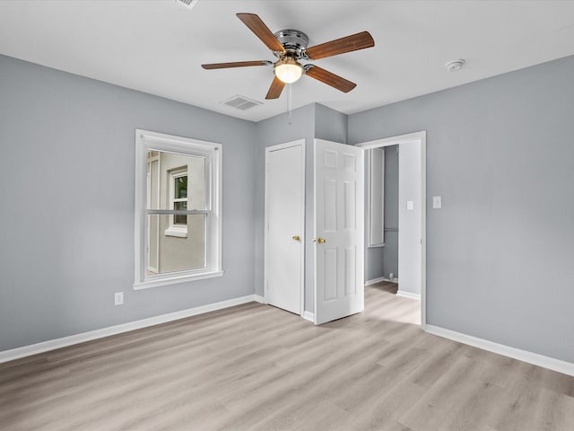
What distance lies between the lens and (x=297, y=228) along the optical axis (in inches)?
159

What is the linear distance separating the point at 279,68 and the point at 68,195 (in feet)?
7.71

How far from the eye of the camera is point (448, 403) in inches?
85.7

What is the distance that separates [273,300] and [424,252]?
2.05m

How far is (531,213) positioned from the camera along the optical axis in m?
2.82

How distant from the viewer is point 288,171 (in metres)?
4.15

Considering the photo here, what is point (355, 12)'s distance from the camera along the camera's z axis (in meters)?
2.12

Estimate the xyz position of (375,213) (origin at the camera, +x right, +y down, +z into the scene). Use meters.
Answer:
(1.64, -0.04, 5.86)

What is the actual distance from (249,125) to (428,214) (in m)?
2.72

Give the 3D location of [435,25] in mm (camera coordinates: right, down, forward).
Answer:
(1065, -1361, 2271)

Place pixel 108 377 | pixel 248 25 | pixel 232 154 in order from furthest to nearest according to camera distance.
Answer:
pixel 232 154 → pixel 108 377 → pixel 248 25

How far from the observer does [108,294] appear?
3303 millimetres

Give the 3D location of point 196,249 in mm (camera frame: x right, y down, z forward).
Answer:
(-1235, 461, 4336)

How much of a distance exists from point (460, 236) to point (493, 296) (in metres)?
0.63

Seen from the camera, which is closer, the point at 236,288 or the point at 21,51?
the point at 21,51

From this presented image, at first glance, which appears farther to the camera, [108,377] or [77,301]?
[77,301]

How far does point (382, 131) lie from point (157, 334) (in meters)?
3.50

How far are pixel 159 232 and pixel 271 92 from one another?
7.93 ft

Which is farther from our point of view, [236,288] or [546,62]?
[236,288]

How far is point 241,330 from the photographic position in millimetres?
3473

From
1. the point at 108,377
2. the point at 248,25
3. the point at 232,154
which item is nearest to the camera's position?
the point at 248,25

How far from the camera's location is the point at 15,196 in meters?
2.77

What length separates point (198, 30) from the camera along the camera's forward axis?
235 cm
